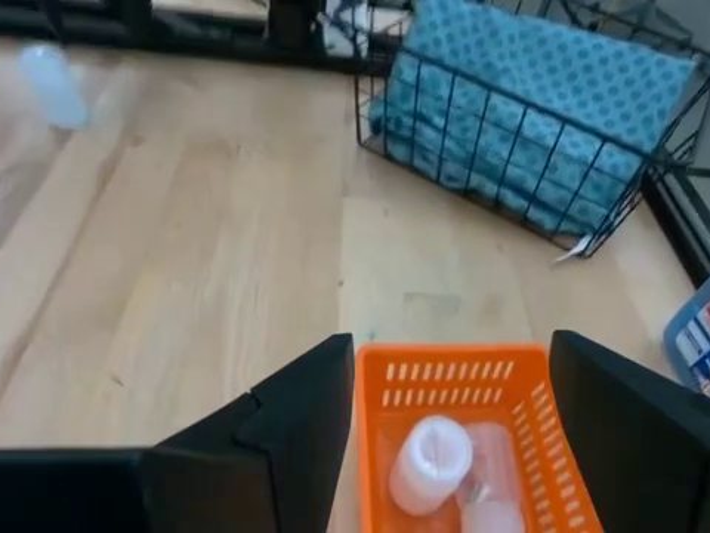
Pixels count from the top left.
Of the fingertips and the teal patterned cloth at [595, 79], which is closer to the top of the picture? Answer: the teal patterned cloth at [595, 79]
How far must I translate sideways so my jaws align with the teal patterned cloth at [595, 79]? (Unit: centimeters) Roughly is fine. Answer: right: 16 cm
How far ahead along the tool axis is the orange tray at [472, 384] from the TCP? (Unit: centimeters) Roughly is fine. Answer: approximately 15 cm
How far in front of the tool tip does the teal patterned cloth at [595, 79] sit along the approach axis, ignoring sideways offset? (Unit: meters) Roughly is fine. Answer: approximately 0.37 m
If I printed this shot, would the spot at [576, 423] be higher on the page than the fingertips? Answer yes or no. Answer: no
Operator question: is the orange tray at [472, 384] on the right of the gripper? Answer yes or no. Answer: yes
